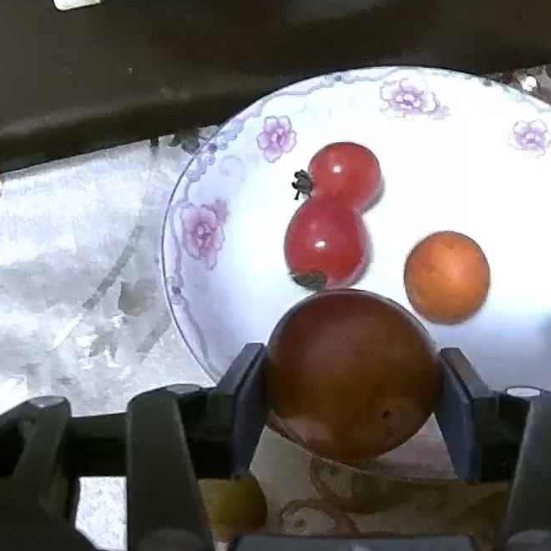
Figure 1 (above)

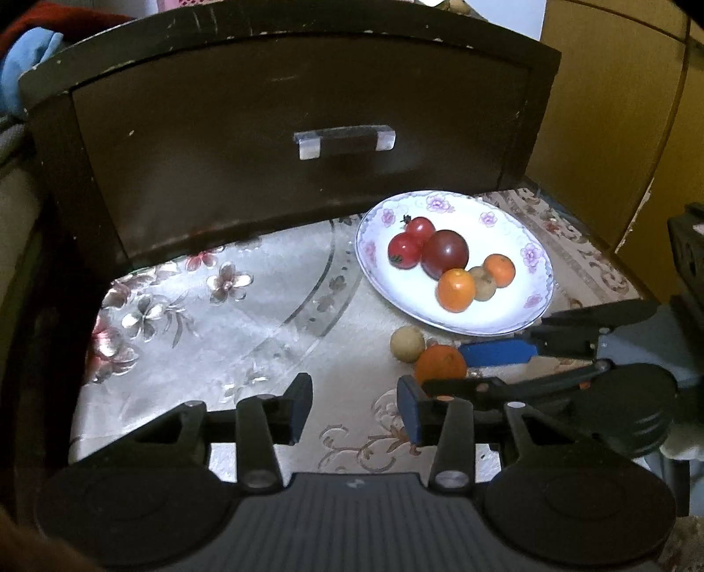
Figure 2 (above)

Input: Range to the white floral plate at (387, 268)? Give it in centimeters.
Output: 28.2 centimetres
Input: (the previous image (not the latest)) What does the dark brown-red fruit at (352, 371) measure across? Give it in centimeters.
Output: 3.9 centimetres
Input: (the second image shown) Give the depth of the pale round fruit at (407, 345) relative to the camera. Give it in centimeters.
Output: 22.4 centimetres
